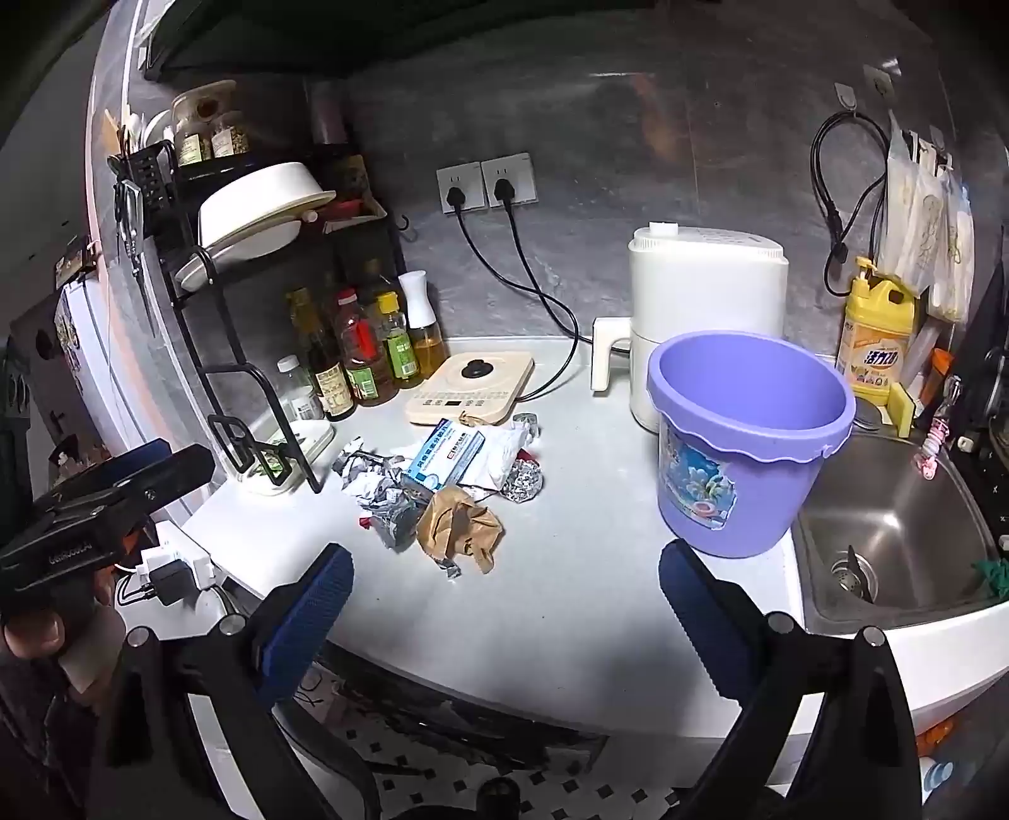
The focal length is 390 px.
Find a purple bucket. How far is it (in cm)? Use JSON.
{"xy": [751, 411], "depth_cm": 36.6}
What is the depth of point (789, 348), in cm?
31.2
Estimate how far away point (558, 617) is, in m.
0.308
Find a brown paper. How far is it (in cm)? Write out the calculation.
Location: (453, 525)
Opposite edges: (423, 515), (498, 538)
Size in the image = √((498 - 423)² + (538 - 515)²) = 78 px
Physical size ≈ 7.9 cm
Depth = focal length · physical size / size in the image = 390 · 7.9 / 78 = 39.5 cm
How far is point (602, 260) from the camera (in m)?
0.584
